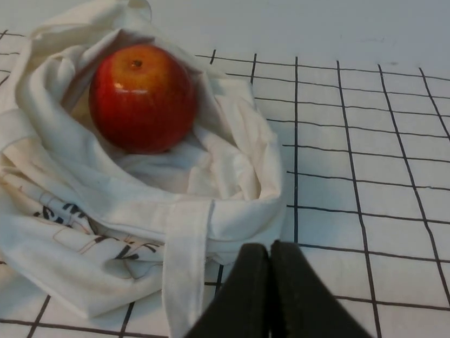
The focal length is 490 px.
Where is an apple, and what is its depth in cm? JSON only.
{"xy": [143, 101], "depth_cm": 36.1}
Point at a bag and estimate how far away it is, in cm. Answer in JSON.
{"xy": [107, 222], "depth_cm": 28.3}
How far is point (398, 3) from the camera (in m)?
0.586
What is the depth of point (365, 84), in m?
0.595
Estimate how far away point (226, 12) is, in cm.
59.3
